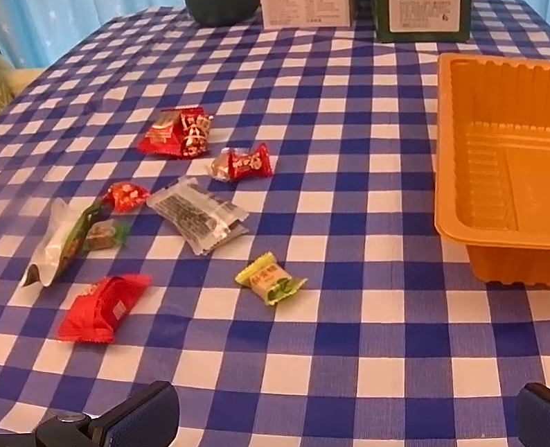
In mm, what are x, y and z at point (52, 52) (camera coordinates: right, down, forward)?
(-679, -517, 1406)

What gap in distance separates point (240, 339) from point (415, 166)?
0.22 meters

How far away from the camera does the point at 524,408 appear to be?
0.11m

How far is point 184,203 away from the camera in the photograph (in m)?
0.41

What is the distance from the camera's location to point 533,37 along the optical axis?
0.63 m

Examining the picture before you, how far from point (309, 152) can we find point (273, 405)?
25.9cm

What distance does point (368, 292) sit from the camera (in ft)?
1.10

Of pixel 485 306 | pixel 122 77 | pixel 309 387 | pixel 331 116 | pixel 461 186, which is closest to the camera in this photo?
pixel 309 387

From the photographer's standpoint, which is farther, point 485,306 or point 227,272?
point 227,272

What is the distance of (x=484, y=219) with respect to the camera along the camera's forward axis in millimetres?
371

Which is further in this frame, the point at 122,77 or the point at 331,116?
the point at 122,77

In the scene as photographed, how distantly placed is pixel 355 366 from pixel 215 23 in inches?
25.68

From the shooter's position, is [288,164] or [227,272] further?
[288,164]

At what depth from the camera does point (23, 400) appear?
0.30 meters

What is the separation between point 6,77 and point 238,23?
3.112 feet

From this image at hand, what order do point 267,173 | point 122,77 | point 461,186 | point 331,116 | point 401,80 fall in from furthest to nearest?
point 122,77, point 401,80, point 331,116, point 267,173, point 461,186

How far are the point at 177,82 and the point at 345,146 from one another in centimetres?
26.9

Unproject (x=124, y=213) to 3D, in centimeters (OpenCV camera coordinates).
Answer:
(-13.2, -1.0, 44.4)

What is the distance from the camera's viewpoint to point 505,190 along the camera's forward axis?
15.60 inches

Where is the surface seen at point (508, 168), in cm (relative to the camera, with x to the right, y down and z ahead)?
(20.1, -5.1, 41.8)

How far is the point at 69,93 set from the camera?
0.67m

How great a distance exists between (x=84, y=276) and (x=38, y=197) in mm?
152

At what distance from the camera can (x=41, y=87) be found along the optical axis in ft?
2.35
